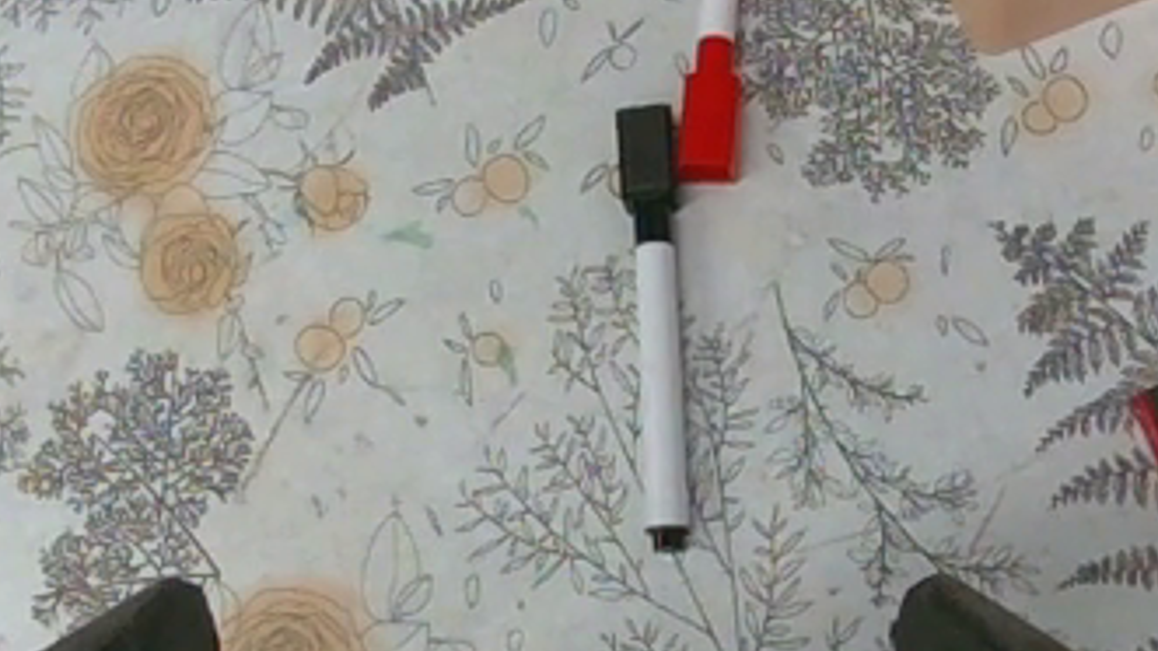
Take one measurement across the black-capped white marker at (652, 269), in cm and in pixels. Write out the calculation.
Physical span ≈ 10.4 cm
Endpoints: (643, 106), (668, 550)
Apparent span = √((668 − 643)² + (550 − 106)²) = 445 px
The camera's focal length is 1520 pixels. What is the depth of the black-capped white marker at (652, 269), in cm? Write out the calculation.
Distance from the camera = focal length × physical span ÷ apparent span = 1520 × 10.4 ÷ 445 = 35.5 cm
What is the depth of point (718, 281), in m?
0.355
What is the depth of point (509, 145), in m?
0.372
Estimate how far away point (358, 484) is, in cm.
35.9
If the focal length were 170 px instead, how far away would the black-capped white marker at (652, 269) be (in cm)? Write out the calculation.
Distance from the camera = focal length × physical span ÷ apparent span = 170 × 10.4 ÷ 445 = 4.0 cm
